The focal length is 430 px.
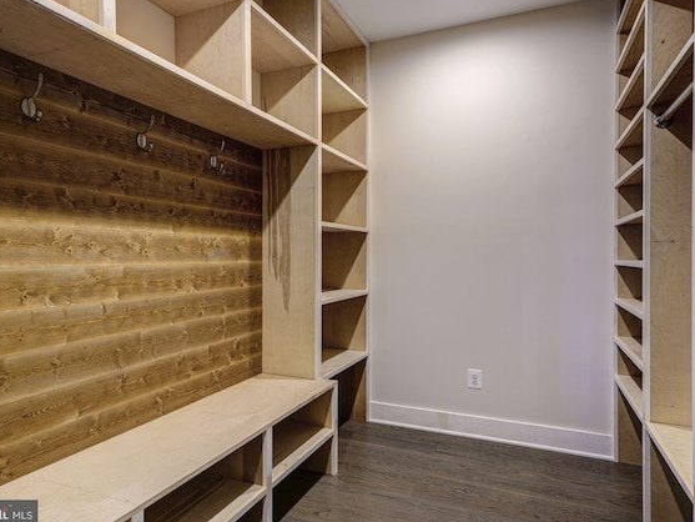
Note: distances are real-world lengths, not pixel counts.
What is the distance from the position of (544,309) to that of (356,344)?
124cm

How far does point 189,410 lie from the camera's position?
182cm

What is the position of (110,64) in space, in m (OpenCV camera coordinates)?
(-0.71, -0.59, 1.29)

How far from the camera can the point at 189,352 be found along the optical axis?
189cm

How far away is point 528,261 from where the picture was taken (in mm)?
2578

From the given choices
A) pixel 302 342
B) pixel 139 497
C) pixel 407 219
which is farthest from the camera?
pixel 407 219

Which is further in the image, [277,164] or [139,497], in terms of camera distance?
[277,164]

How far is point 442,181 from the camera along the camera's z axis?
2762 mm

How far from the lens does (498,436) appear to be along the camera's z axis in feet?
8.62

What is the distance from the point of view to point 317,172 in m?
2.25

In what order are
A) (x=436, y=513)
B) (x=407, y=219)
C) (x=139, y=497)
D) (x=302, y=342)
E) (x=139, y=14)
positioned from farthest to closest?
(x=407, y=219), (x=302, y=342), (x=436, y=513), (x=139, y=14), (x=139, y=497)

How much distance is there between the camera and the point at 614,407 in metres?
2.38

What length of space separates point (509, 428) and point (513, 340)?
0.54 metres

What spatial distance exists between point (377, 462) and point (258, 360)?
2.85ft

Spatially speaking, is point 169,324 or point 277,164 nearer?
point 169,324

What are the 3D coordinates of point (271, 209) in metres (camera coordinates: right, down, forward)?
(-0.42, -0.28, 2.35)

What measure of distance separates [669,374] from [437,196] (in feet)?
5.19

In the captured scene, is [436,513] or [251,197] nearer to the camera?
[436,513]

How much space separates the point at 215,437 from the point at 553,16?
2827 millimetres

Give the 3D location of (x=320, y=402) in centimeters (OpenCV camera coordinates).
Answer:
(-15, 75, 228)

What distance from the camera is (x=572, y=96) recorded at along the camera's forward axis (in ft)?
8.11

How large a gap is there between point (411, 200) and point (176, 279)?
1.61m

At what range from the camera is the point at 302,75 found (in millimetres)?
2240
